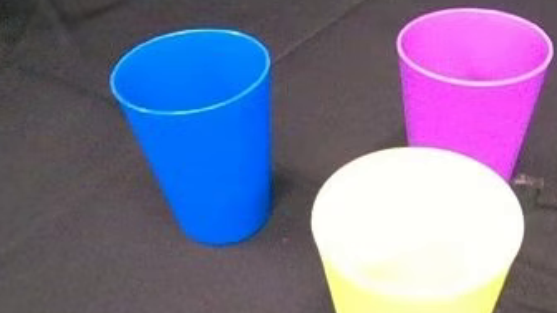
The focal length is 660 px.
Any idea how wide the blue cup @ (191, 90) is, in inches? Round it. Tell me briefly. I'd put it at 2 inches.
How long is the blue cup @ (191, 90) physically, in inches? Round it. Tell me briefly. It's about 4 inches long.
